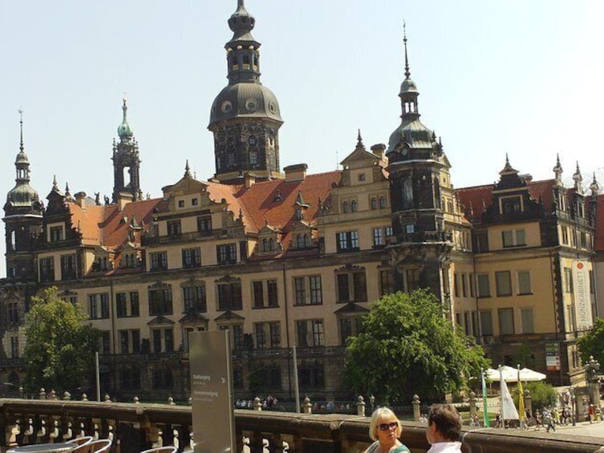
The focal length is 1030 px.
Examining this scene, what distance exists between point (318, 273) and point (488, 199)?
14145 millimetres

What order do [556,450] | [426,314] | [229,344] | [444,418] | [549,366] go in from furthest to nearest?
[549,366], [426,314], [229,344], [556,450], [444,418]

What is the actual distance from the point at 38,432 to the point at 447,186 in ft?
169

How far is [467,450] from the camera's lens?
11.2 metres

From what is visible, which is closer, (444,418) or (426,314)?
(444,418)

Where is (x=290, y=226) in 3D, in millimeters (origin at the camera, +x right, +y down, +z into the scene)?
(-786, 0, 72123)

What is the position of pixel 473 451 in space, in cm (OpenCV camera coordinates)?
(184, 242, 1105)

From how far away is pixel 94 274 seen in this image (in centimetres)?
7971

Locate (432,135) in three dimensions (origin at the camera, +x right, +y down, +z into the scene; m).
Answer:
(8.35, -5.84, 65.84)

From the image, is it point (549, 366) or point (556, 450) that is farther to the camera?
point (549, 366)

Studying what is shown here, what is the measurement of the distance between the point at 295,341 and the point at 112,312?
54.7 feet

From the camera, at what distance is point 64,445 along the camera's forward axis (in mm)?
15256

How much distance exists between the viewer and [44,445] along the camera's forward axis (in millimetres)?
15388

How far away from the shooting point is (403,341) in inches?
2186

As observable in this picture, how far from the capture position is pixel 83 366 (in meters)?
73.8

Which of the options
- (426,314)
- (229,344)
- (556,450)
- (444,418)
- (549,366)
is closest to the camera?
(444,418)

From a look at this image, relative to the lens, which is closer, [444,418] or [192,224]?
[444,418]

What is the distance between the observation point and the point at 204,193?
73.0m

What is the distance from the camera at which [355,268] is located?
6726 centimetres

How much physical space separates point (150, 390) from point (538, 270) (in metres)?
29.0

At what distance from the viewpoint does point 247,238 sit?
7174 cm

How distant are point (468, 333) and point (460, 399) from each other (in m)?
9.11

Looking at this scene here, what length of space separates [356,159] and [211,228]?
12552 mm
